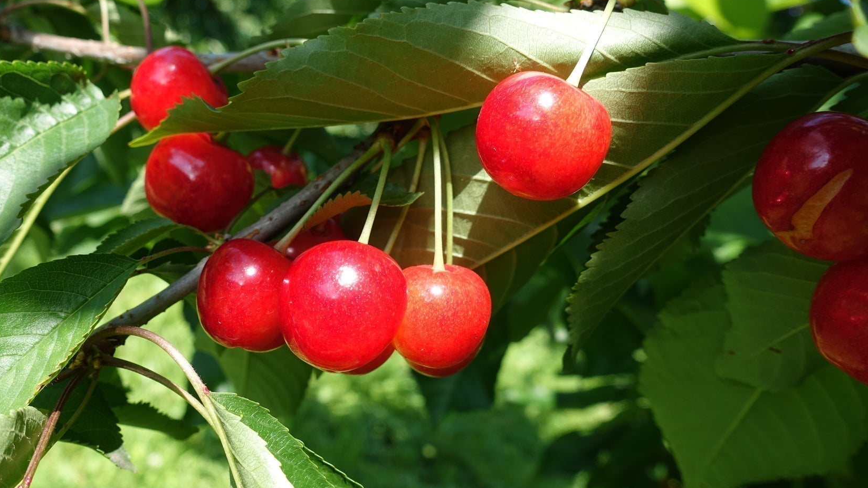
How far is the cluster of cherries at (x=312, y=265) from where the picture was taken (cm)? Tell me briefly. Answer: Close to 14.3 cm.
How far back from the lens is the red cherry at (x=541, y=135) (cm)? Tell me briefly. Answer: I'd say 13.2 cm.
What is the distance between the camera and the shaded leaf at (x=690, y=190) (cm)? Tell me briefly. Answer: I'd say 15.8 cm.
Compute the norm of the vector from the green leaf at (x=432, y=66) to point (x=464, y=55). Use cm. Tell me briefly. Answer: Around 0.6 cm.
